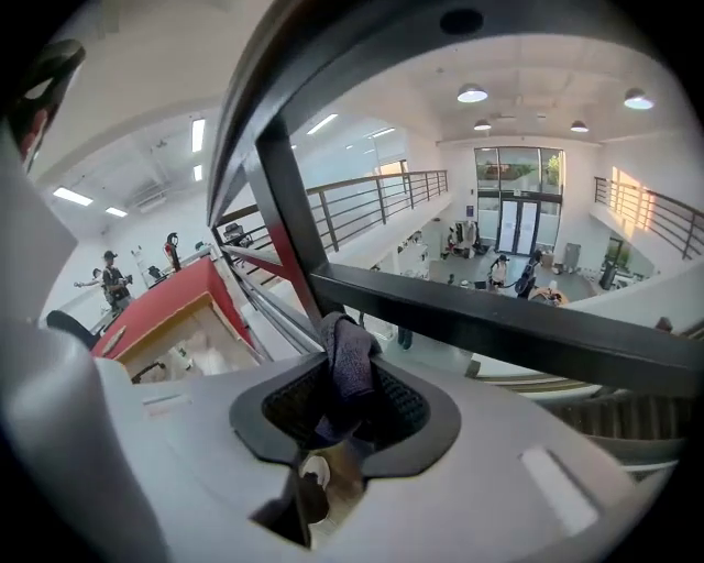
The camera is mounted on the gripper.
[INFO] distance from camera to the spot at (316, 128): 11.7 ft
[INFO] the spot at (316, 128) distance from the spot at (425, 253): 15.3 ft
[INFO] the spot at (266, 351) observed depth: 3.3 ft
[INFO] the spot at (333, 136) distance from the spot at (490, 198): 19.9 ft
